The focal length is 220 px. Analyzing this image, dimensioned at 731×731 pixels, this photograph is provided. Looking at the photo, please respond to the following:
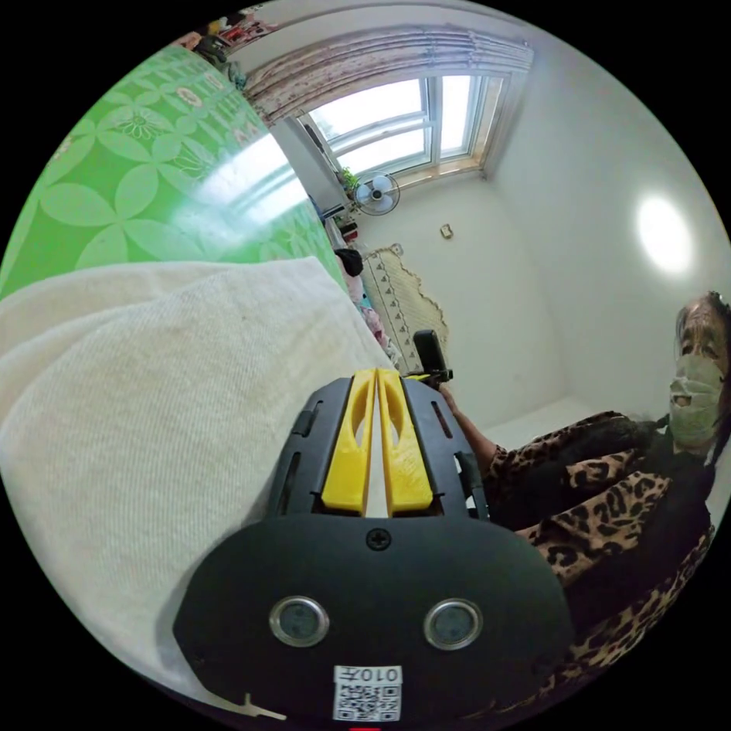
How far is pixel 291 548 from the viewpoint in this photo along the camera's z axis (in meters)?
0.04

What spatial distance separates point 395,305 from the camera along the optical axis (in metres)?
2.87

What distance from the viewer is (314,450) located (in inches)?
2.96

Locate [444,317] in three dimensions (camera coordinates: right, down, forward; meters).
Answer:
(1.089, -0.672, 2.840)

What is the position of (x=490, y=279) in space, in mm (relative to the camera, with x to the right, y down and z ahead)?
(1716, -1204, 2580)

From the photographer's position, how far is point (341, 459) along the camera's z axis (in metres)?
0.07

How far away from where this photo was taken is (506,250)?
95.11 inches

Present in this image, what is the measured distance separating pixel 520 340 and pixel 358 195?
9.280ft

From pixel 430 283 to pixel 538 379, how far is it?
2181mm

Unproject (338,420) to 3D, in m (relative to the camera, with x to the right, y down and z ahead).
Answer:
(-0.011, 0.023, 0.088)

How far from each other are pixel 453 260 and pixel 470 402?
80.31 inches

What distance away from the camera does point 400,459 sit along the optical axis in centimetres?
7.2

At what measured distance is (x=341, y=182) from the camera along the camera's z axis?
2.03 meters

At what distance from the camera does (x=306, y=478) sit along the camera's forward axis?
6.6 centimetres

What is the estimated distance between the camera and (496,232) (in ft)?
7.84

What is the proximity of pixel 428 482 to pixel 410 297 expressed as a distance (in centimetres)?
297.0

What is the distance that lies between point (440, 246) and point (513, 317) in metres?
1.43

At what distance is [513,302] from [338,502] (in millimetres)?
3388
